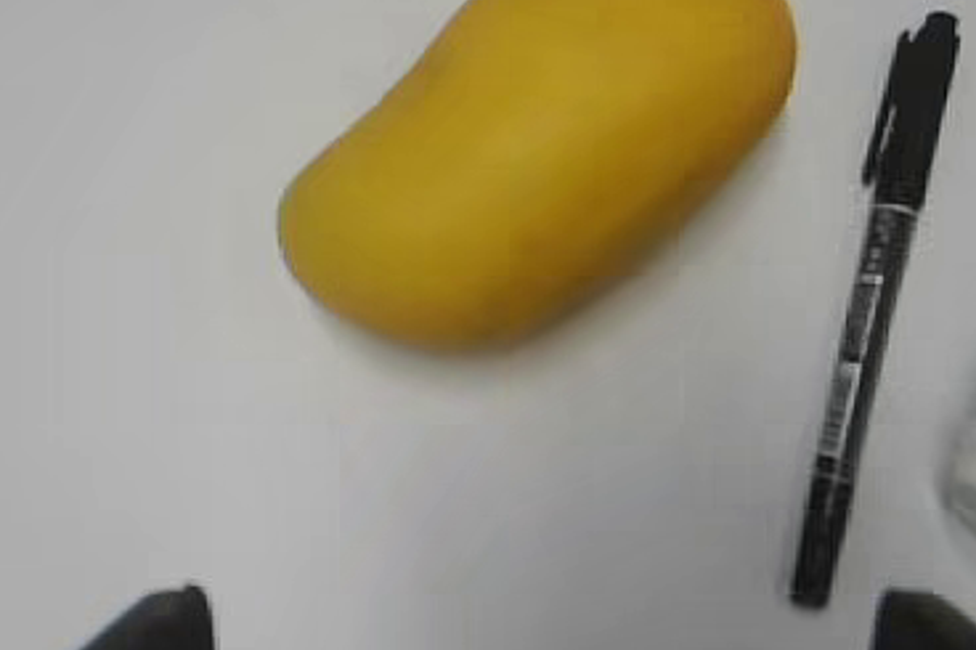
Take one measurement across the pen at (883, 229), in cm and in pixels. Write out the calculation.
Real size ≈ 13.8 cm
Edges: (800, 606), (932, 13)
Apparent size = √((932 − 800)² + (606 − 13)²) = 608 px
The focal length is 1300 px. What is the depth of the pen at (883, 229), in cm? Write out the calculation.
Depth = focal length × real size ÷ apparent size = 1300 × 13.8 ÷ 608 = 29.5 cm
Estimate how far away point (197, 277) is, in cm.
30.2
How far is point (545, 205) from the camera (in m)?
0.251
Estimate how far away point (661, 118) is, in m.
0.256
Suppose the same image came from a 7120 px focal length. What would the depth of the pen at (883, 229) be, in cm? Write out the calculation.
Depth = focal length × real size ÷ apparent size = 7120 × 13.8 ÷ 608 = 161.6 cm
